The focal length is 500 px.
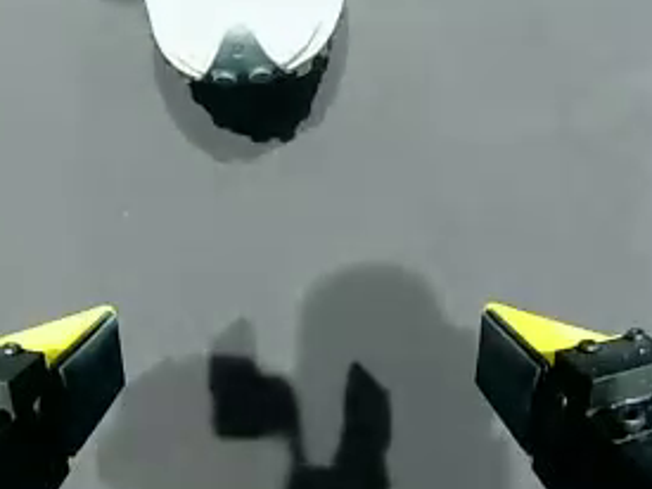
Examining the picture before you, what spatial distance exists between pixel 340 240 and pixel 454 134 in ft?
0.300

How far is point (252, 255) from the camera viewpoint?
254mm

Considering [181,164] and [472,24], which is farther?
[472,24]

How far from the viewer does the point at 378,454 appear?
0.235m

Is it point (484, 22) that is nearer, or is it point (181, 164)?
point (181, 164)

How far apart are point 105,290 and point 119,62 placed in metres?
0.139

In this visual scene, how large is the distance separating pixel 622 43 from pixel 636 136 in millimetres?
78

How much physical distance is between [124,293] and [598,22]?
36.4cm

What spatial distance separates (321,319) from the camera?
0.817 feet

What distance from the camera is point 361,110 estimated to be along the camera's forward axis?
0.908 feet

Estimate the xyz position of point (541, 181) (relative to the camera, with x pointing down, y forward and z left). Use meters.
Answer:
(-0.032, 0.274, -0.126)

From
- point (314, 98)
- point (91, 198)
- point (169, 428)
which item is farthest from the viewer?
point (314, 98)

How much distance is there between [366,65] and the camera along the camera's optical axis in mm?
285

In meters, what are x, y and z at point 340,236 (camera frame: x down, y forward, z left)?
(-0.004, 0.260, -0.007)

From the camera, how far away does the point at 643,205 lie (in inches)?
10.84

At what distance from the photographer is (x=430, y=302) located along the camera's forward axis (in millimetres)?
254

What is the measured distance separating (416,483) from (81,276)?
0.200 metres

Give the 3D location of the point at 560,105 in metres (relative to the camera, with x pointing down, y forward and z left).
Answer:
(-0.082, 0.288, -0.151)

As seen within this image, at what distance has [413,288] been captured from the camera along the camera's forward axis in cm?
25.6

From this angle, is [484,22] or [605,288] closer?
[605,288]

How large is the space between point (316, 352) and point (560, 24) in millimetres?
273

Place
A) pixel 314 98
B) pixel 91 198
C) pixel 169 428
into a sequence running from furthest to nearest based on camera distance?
pixel 314 98 > pixel 91 198 > pixel 169 428

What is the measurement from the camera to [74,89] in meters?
0.267
